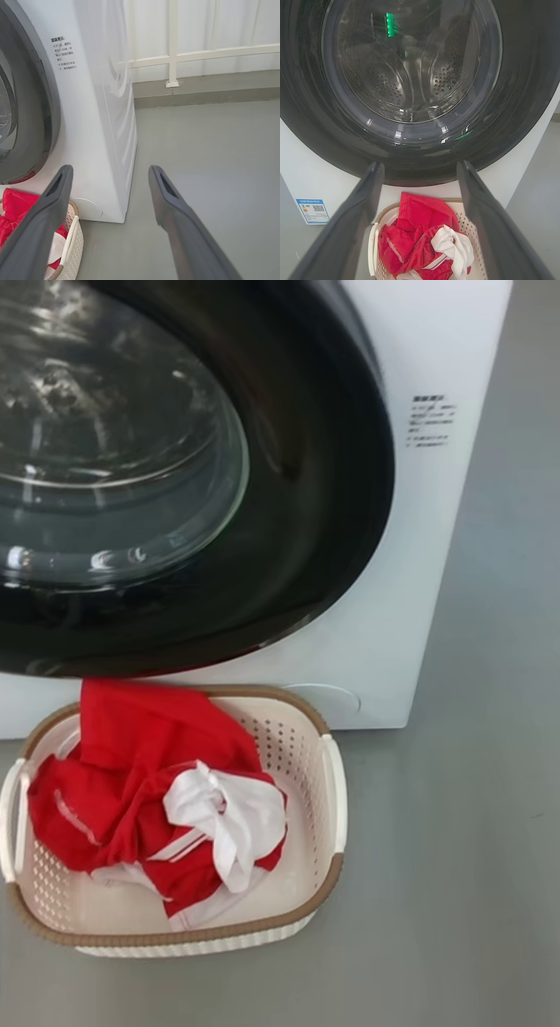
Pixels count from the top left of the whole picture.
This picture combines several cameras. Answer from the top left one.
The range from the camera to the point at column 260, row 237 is 54.9 centimetres.
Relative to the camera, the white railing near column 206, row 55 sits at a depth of 124.9 centimetres.
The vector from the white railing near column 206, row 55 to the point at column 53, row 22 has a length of 115.3 centimetres.
